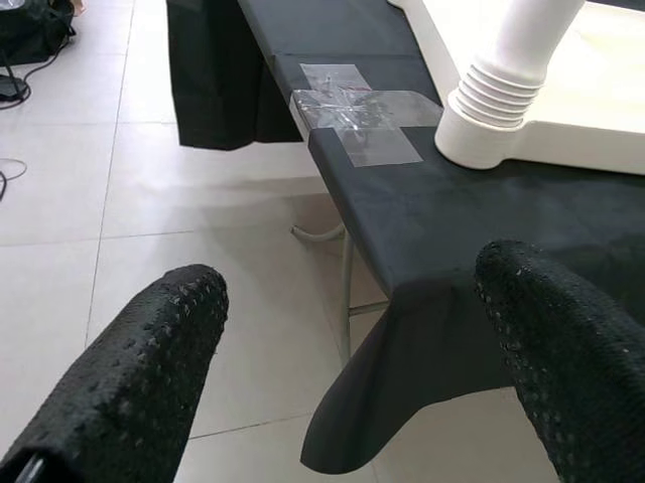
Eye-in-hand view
(1) Along the camera's viewing axis, how much farther is pixel [402, 124] than the ribbed collar at pixel [503, 100]? No need to be exact.
Solution: 5 centimeters
(2) Calculate the distance from pixel [19, 206] to the ribbed collar at pixel [503, 100].
A. 119 centimeters
B. 56 centimeters
Solution: A
(3) Tell me the distance between the camera and pixel [523, 59].
A. 14 centimeters
B. 25 centimeters
Solution: B
(4) Please tell me the depth of pixel [237, 439] as seen from the camera.
A. 432 centimeters
B. 136 centimeters
C. 77 centimeters
D. 242 centimeters
Solution: C
